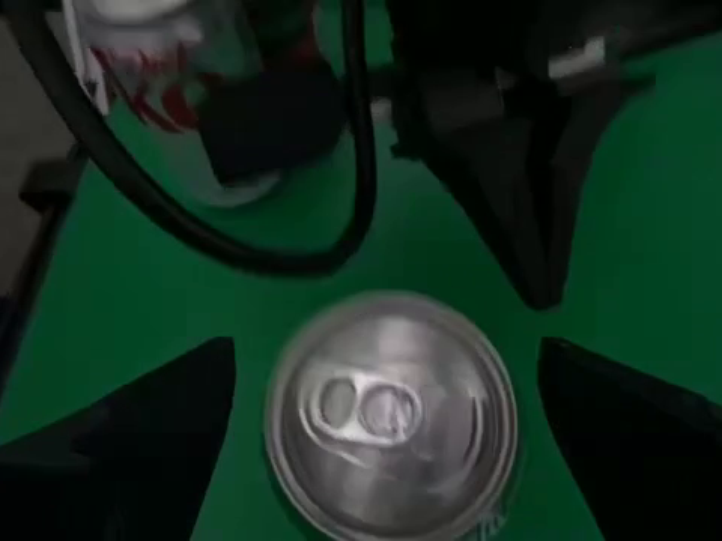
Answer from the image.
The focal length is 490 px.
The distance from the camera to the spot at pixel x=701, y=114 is 27 centimetres.
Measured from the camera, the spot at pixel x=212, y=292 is 25 centimetres away.
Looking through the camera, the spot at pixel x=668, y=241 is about 24 centimetres away.
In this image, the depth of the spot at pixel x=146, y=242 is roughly 27 centimetres.
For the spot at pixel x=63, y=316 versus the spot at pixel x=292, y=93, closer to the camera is the spot at pixel x=292, y=93.
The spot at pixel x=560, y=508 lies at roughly 20 centimetres from the camera.
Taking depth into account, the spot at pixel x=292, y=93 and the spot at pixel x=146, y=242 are 18 centimetres apart.
